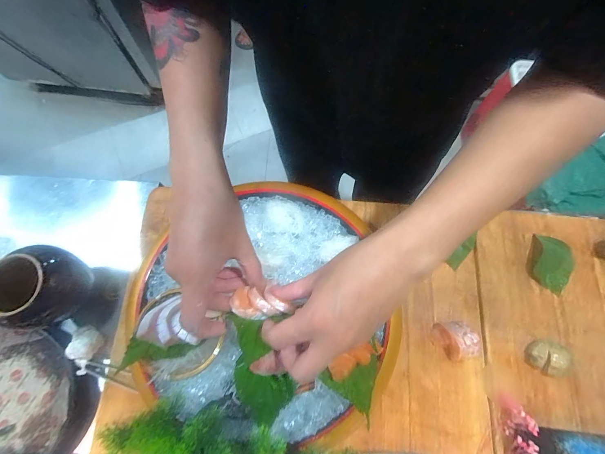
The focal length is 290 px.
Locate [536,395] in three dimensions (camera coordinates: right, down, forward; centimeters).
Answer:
(30.1, 21.7, 37.1)

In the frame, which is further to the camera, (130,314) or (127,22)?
(127,22)

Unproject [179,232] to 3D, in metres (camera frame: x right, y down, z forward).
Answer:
(-0.103, 0.005, 0.243)

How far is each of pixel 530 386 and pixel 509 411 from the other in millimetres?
47

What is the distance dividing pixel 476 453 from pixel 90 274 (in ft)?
1.821

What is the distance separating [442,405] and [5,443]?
566 mm

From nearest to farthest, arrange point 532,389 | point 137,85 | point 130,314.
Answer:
point 130,314
point 532,389
point 137,85

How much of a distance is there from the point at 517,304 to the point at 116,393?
21.56 inches

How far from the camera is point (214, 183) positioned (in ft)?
0.825

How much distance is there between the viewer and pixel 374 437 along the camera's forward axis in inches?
14.04

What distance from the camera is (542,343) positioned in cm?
38.0

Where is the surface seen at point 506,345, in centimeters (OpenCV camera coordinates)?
(27.4, 16.0, 38.9)

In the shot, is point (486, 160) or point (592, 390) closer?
point (486, 160)

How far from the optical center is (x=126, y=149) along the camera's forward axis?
55.45 inches

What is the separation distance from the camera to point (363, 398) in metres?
0.272

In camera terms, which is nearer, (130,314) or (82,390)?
(130,314)

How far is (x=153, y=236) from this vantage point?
0.419 metres

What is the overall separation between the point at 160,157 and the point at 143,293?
125.6 centimetres

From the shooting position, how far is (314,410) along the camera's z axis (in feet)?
1.022

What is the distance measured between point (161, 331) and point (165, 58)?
260 mm

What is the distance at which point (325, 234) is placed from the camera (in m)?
0.373

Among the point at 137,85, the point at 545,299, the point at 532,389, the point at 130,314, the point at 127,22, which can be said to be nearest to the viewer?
the point at 130,314

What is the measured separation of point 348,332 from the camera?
0.219 m
